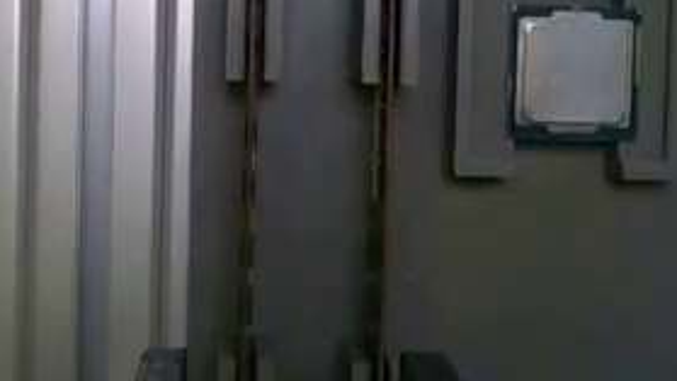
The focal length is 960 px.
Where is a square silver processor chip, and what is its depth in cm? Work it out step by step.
Pixel: (573, 78)
Endpoints: (572, 137), (577, 11)
Size in pixels = √((577 − 572)² + (137 − 11)²) = 126 px
Real size ≈ 3.5 cm
Depth = focal length × real size ÷ size in pixels = 960 × 3.5 ÷ 126 = 26.7 cm
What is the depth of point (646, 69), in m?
0.266
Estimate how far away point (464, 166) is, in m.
0.268
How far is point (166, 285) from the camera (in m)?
0.281
